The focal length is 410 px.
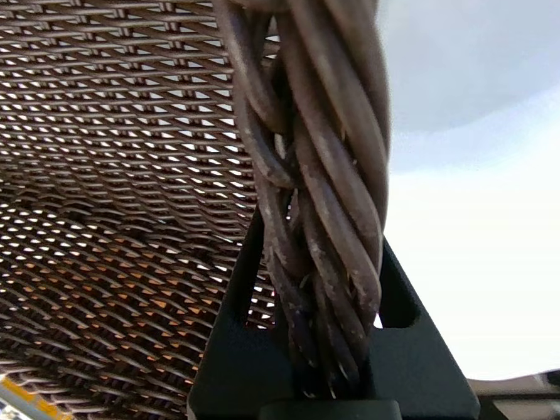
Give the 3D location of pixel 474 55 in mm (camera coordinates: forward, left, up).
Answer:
(235, -111, 88)

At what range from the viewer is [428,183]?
0.966 feet

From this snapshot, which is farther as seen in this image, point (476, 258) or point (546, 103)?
point (476, 258)

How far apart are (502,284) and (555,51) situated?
173 mm

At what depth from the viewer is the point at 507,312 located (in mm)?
326

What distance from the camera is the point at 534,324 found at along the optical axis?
320mm

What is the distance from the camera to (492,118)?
0.25m

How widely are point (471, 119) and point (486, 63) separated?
0.115ft

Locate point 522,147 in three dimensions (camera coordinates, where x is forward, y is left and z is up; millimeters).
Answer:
(256, -150, 39)

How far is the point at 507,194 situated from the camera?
278mm

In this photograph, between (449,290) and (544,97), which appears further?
(449,290)

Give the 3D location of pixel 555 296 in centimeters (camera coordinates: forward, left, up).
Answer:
(30.1, -20.2, -6.3)

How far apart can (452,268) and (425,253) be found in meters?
0.02

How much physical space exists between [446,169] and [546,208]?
68mm

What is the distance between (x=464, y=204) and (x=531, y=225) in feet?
0.15

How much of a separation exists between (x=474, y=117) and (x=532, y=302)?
0.16 m

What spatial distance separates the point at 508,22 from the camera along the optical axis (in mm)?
219

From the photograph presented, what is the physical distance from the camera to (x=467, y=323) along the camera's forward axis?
1.150 ft

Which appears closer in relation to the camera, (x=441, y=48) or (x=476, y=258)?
(x=441, y=48)

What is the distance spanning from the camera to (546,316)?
0.31 meters

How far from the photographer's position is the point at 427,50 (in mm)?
242
